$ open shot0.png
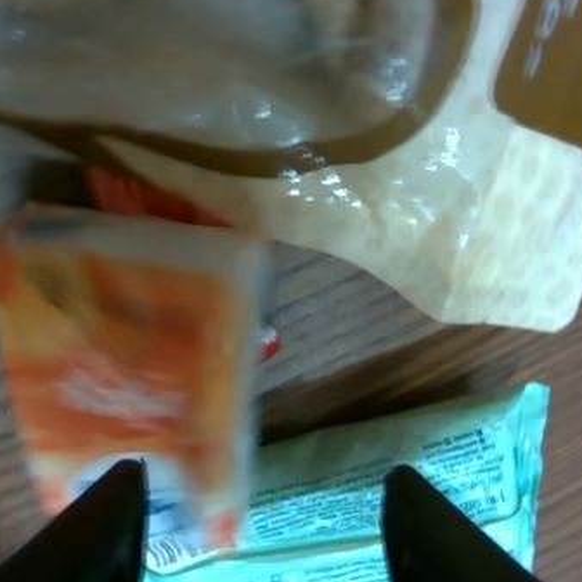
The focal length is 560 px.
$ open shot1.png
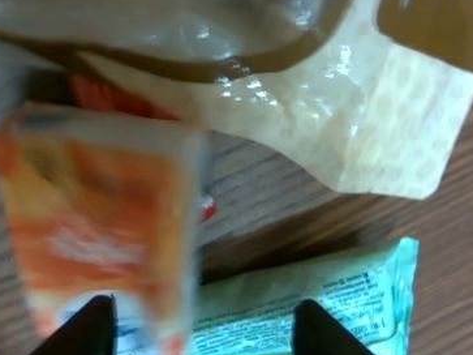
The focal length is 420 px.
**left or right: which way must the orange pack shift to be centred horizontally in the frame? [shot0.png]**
right

